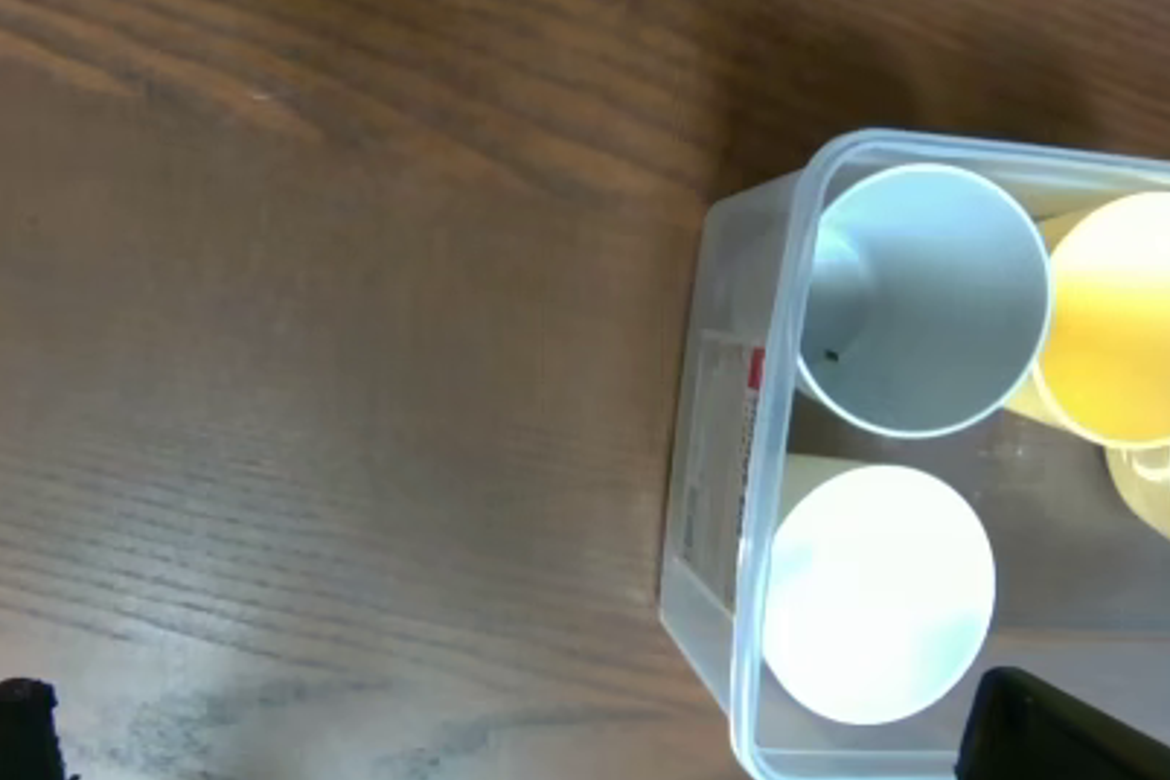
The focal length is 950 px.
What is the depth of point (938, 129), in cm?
35.5
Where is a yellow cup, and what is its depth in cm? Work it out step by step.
Location: (1156, 272)
Opposite edges: (1119, 445), (1165, 193)
Size in pixels = √((1165 - 1119)² + (445 - 193)²) = 256 px
Physical size ≈ 7.6 cm
Depth = focal length · physical size / size in pixels = 950 · 7.6 / 256 = 28.2 cm
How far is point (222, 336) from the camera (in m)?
0.319
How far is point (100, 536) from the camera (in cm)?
31.9
